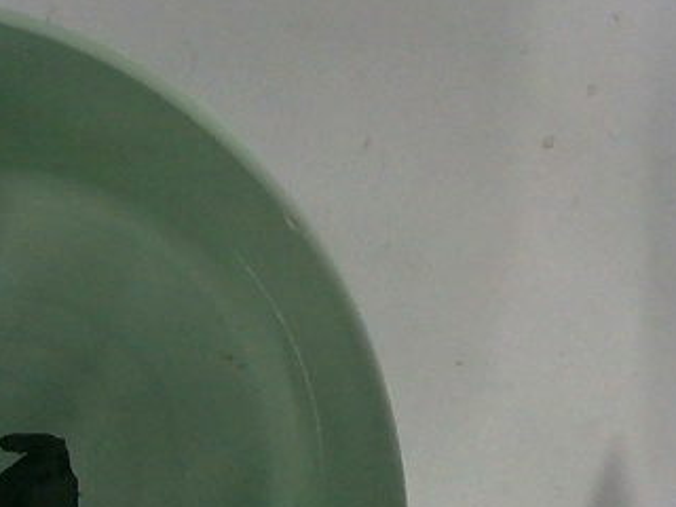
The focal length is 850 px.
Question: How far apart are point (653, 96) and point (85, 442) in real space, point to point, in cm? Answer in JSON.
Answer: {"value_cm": 10.6}

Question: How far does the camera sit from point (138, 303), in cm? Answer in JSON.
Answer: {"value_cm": 12.9}

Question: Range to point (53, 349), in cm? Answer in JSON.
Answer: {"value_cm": 12.8}

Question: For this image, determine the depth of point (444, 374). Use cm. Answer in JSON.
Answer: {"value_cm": 13.2}

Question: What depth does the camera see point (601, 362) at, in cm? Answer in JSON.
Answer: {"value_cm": 13.4}

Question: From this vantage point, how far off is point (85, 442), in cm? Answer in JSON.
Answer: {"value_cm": 12.7}

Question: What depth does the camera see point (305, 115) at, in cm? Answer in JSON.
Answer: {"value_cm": 13.6}

